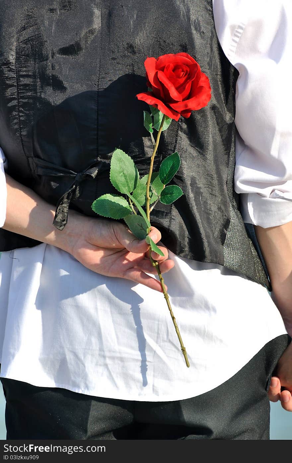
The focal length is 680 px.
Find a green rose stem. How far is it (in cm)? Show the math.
Position in the image: (153, 261)
Edge pixels: (164, 114), (188, 366)
Span in the image = √((188 - 164)² + (366 - 114)²) = 253 px
Real span ≈ 36.2 cm
Depth = focal length × real span / span in the image = 680 × 36.2 / 253 = 97.3 cm
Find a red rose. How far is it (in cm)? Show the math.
Position in the image: (176, 85)
Edge pixels: (144, 64), (206, 104)
Span in the image = √((206 - 144)² + (104 - 64)²) = 74 px
Real span ≈ 9.8 cm
Depth = focal length × real span / span in the image = 680 × 9.8 / 74 = 90.1 cm
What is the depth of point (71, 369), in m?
1.01
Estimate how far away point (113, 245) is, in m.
1.01
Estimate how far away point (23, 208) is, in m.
1.03
